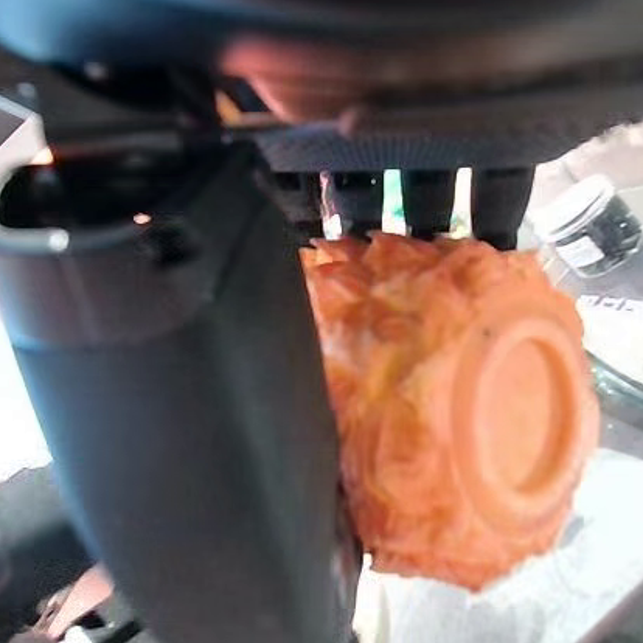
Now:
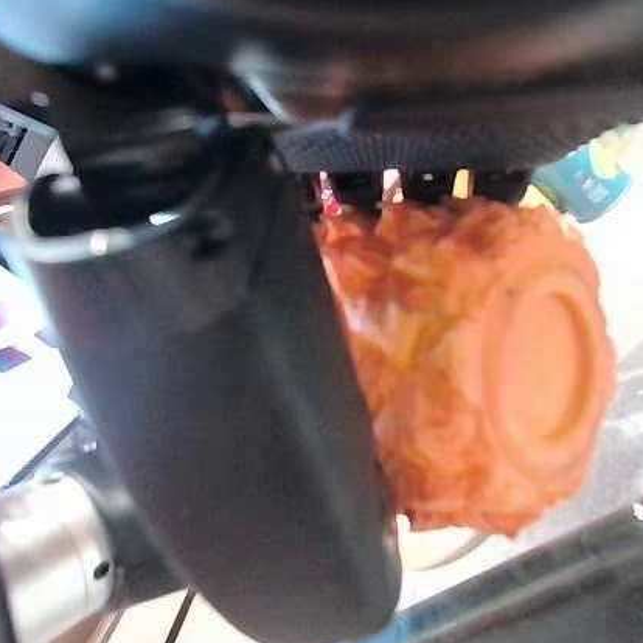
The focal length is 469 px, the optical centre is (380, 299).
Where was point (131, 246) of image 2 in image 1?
moved
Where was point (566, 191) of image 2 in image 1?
hidden
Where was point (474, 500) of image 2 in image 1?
moved
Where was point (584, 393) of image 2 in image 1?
moved
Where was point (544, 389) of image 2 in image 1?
moved
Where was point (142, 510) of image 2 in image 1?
on the gripper
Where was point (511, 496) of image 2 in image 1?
moved
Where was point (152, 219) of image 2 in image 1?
moved
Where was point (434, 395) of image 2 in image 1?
moved
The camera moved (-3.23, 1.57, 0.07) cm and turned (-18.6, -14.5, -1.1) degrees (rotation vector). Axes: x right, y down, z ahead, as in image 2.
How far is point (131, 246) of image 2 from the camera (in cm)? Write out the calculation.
Match in image 1: it moved, so can't triangulate
Depth ≈ 4.5 cm
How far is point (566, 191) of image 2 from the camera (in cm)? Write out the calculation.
Match in image 1: hidden, so can't triangulate
Depth ≈ 42.5 cm
